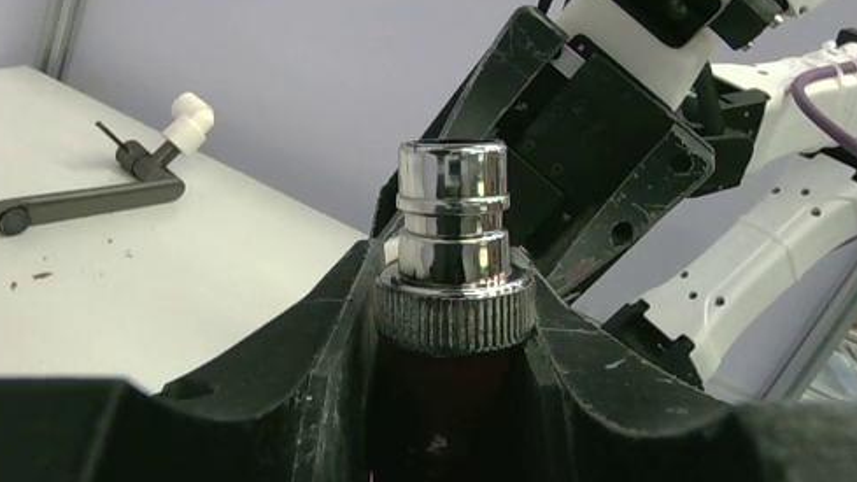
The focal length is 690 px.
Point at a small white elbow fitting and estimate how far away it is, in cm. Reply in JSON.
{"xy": [191, 114], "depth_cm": 73.0}
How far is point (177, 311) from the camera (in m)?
0.56
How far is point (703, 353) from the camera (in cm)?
50.0
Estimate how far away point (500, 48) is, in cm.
25.2
